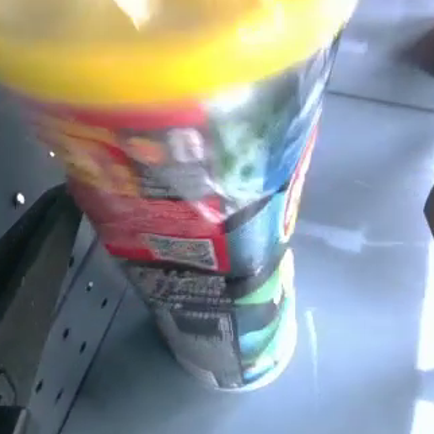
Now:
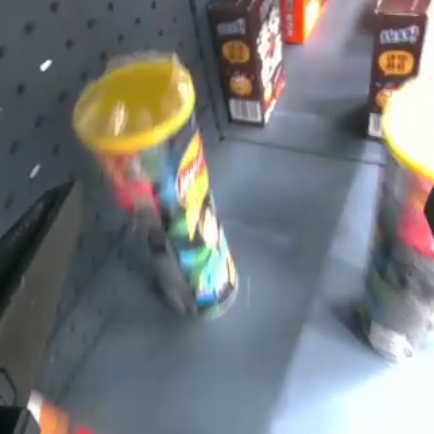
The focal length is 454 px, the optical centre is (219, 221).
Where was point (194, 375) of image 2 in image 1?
out of view
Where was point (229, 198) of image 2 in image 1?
hidden
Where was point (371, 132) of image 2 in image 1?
out of view
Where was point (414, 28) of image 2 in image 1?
out of view
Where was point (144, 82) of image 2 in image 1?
out of view
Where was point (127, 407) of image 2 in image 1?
out of view
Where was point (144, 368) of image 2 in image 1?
out of view
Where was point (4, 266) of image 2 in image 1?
on the gripper
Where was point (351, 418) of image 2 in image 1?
out of view
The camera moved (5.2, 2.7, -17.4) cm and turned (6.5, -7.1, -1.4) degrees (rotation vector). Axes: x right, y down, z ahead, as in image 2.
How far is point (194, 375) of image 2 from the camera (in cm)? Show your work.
Same point in image 1: out of view, so can't triangulate
Estimated depth ≈ 35.5 cm
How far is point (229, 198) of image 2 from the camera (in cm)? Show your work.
Same point in image 1: hidden, so can't triangulate
Estimated depth ≈ 47.2 cm
